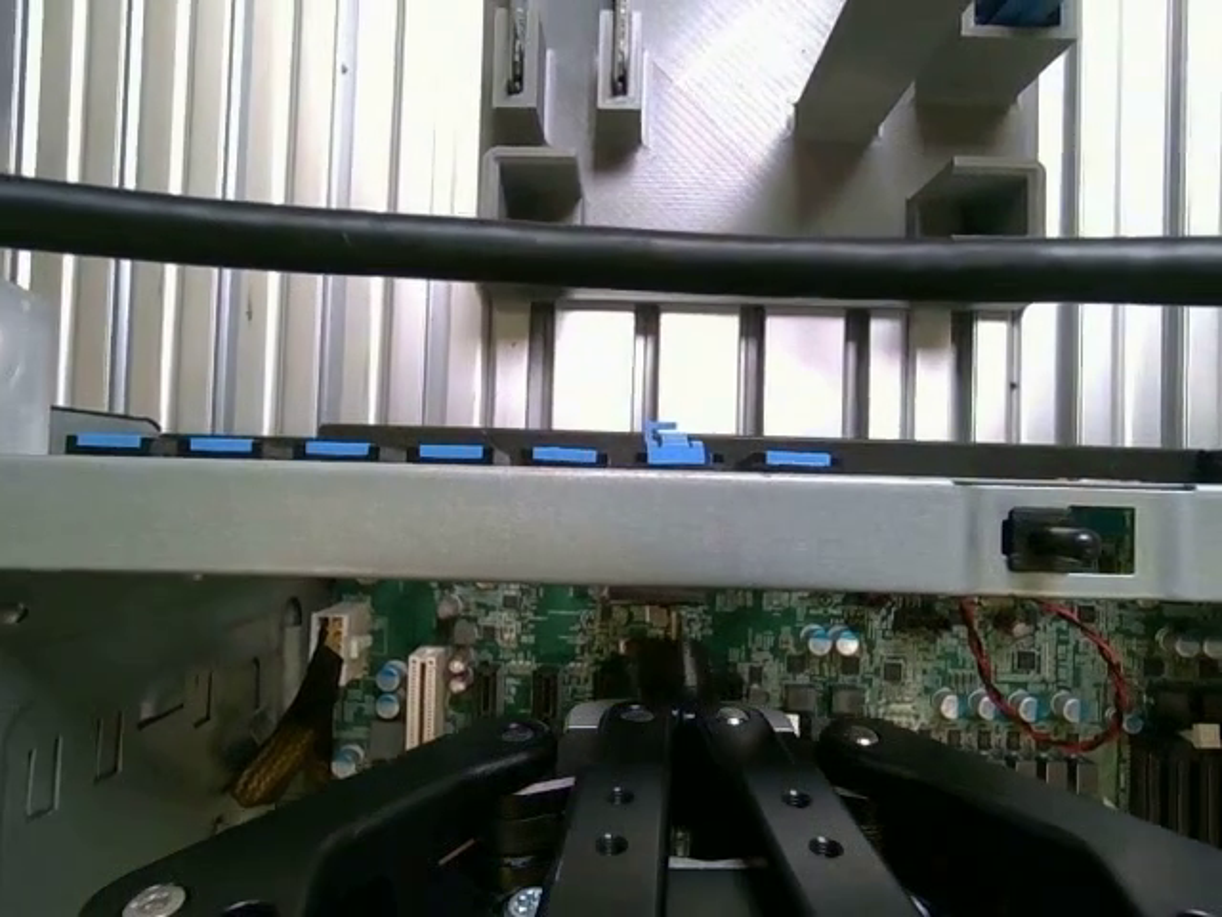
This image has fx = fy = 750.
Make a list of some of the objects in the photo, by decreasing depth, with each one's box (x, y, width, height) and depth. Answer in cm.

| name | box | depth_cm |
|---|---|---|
| green circuit board | [336, 581, 886, 225] | 25.9 |
| red wire | [960, 600, 170, 155] | 25.5 |

